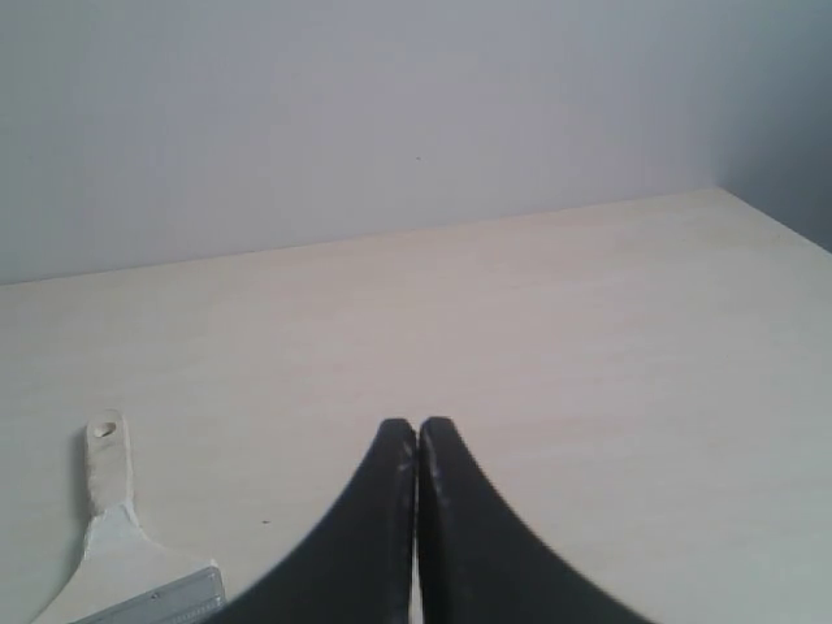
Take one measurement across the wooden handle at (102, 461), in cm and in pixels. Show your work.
Real size: about 2.8 cm
Edges: (86, 463), (130, 460)
Size in pixels = sqrt((130 - 86)^2 + (463 - 460)^2) = 44 px
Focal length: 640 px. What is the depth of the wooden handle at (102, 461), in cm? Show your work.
Distance = focal length * real size / size in pixels = 640 * 2.8 / 44 = 40.7 cm
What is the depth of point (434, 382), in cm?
45.3
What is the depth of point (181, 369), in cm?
48.2
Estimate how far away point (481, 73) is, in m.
0.62
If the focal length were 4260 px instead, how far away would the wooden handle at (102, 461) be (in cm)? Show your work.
Distance = focal length * real size / size in pixels = 4260 * 2.8 / 44 = 271.1 cm
